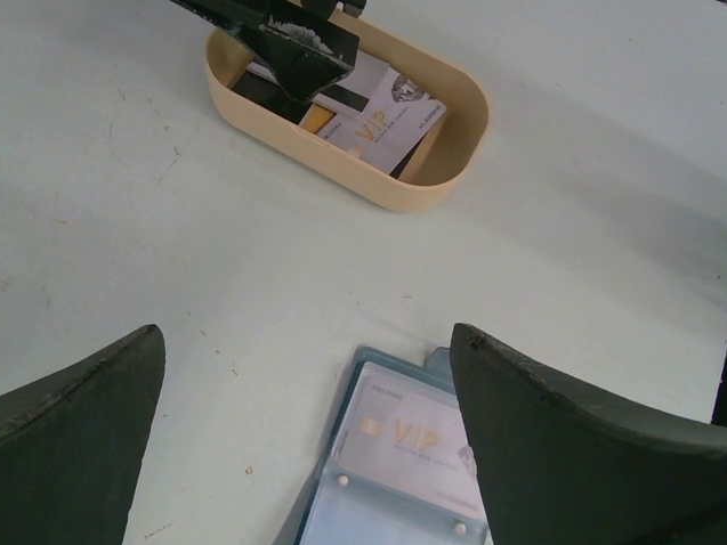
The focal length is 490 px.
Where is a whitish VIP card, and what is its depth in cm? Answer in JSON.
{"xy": [401, 447], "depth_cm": 27.8}
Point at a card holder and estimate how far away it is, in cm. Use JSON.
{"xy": [364, 512], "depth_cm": 26.9}
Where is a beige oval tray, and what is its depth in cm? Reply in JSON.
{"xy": [236, 108], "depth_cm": 32.0}
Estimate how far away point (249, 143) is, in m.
0.34
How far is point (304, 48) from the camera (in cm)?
25.1
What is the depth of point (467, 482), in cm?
27.5
